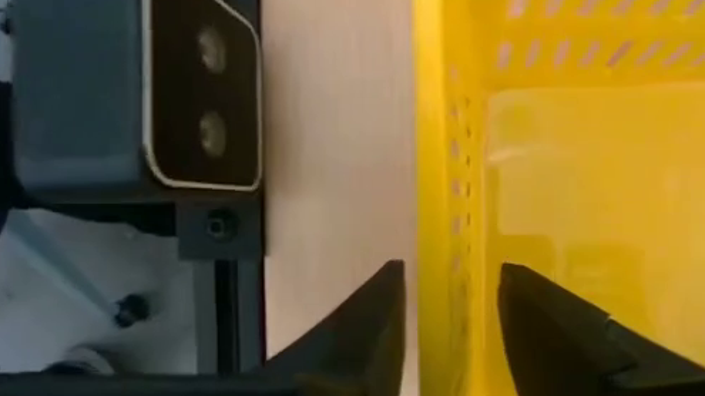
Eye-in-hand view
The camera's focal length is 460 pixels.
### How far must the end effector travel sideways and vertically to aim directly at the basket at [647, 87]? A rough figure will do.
Right by 2 inches, then up by 2 inches.

